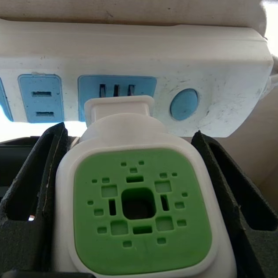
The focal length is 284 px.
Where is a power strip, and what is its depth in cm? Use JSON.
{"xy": [70, 56], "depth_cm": 15.1}
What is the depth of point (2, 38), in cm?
15.1
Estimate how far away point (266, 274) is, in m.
0.074
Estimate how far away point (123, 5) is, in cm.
16.2
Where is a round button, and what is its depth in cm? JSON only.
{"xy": [183, 104], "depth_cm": 17.4}
